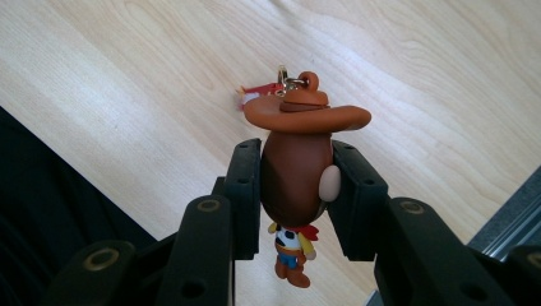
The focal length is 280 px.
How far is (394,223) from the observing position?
0.07 metres

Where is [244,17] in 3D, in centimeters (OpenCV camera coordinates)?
(-2.3, -11.9, 24.3)

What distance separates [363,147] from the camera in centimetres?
25.5

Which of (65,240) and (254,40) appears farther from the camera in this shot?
(65,240)

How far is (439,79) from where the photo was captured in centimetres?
25.5

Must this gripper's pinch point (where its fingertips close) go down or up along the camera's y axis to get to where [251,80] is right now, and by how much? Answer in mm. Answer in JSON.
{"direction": "up", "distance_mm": 70}

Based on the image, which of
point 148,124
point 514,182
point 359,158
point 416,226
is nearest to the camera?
point 416,226

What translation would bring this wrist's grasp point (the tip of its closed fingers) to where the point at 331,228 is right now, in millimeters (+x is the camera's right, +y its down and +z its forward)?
(48, 64, 146)

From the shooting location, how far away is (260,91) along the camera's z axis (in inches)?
9.73

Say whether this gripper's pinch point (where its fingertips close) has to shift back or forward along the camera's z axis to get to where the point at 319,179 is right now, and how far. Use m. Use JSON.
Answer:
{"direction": "back", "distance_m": 0.026}

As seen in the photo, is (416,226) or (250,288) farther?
(250,288)

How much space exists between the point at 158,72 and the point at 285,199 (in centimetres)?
20.5

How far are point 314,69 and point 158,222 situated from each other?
0.645 feet

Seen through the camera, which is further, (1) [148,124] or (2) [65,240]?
(2) [65,240]

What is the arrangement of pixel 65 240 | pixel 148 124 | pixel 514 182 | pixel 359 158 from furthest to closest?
pixel 65 240 > pixel 514 182 > pixel 148 124 > pixel 359 158

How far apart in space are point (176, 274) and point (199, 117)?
0.21 m

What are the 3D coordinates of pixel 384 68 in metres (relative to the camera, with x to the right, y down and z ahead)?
(0.105, -0.077, 0.252)

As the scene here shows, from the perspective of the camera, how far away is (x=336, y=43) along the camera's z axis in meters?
0.25

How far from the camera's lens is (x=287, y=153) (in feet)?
0.29

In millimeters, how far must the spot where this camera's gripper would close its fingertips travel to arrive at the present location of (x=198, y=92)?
162

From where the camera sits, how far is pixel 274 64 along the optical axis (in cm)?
24.7

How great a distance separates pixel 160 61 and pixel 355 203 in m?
0.23

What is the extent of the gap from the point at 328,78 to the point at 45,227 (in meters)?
0.34

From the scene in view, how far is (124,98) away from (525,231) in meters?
0.41

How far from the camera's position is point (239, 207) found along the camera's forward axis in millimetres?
76

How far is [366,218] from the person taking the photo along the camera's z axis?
0.08m

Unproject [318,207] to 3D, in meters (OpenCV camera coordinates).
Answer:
(0.015, 0.017, 0.086)
